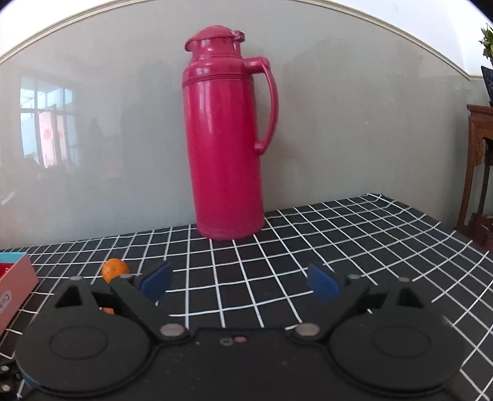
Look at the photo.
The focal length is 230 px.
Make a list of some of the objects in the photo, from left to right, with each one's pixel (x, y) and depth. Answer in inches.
1. orange fruit: [112, 268], 10.4 in
2. red thermos flask: [225, 149], 14.0 in

